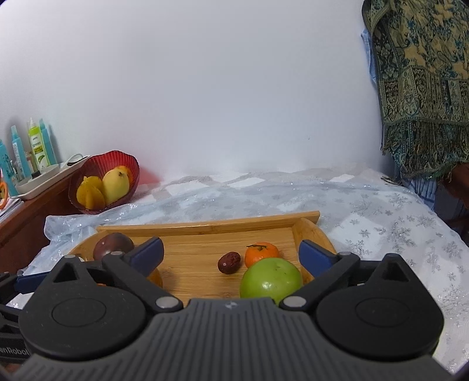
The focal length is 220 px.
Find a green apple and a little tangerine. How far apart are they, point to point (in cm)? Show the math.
Green apple: pixel (274, 278), depth ≈ 16.8 cm
Little tangerine: pixel (261, 250), depth ≈ 23.3 cm
Offset in the image plane ≈ 0.7 cm
Depth offset = 23.3 − 16.8 = 6.5 cm
Straight-line distance = √(offset in the image plane² + depth offset²) = √(0.7² + 6.5²) = 6.5 cm
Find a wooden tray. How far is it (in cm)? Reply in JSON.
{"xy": [194, 246], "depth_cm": 30.2}
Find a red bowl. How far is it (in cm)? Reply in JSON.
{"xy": [96, 166], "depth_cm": 59.2}
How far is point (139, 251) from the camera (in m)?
0.101
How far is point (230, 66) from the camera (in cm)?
51.6
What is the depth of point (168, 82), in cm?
54.5
